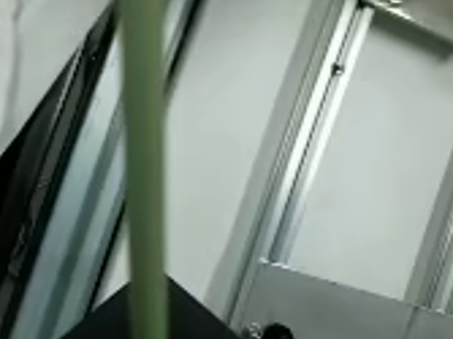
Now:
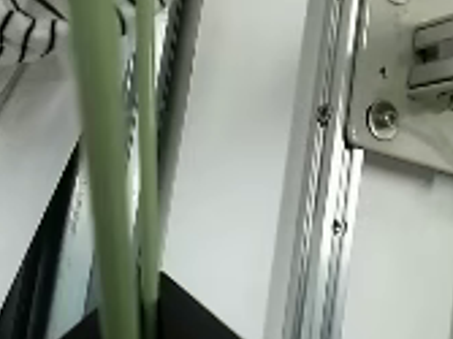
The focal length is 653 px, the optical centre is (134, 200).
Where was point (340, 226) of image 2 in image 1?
[339, 70]
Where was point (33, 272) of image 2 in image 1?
[84, 60]
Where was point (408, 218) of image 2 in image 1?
[417, 85]
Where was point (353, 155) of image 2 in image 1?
[364, 13]
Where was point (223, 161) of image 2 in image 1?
[250, 4]
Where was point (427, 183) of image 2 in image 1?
[440, 59]
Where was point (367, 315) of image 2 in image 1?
[361, 159]
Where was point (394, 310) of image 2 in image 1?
[388, 161]
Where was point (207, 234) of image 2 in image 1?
[226, 60]
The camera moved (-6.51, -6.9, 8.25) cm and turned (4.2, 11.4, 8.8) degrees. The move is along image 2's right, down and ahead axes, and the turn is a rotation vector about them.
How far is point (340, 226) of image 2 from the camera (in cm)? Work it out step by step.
Match in image 1: (339, 70)
Lens distortion: small
Without the rotation = (339, 70) rotated by (-4.2, -11.4, -8.8) degrees = (184, 104)
Parallax in x = 184 − 340 = -156 px
Pixels from centre = 184 − 134 = 50 px
Depth = (focal length × move right − pixels from centre × move ahead) ÷ parallax = (653 × (-6.51) − 50 × 8.25) ÷ (-156) = (-4251.03 − 412.5) ÷ (-156) = -4663.53 ÷ (-156) = 29.9 cm
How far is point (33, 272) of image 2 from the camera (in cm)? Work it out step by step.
Match in image 1: (84, 60)
Lens distortion: small
Without the rotation = (84, 60) rotated by (-4.2, -11.4, -8.8) degrees = (-67, 125)
Parallax in y = 125 − 272 = -147 px
Pixels from centre = 125 − 200 = -75 px
Depth = (focal length × move down − pixels from centre × move ahead) ÷ parallax = (653 × (-6.9) − (-75) × 8.25) ÷ (-147) = (-4505.7 − (-618.75)) ÷ (-147) = -3886.95 ÷ (-147) = 26.4 cm
